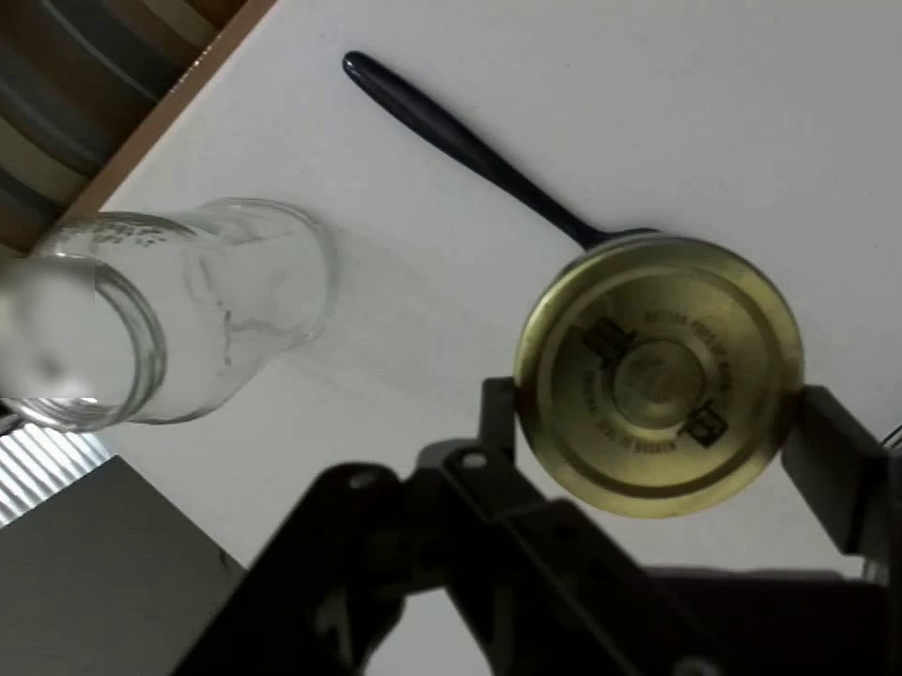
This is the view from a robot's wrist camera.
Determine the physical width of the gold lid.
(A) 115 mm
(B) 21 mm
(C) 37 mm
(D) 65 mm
D
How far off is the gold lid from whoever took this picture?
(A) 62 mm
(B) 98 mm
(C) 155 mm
C
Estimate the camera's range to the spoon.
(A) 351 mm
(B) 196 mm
A
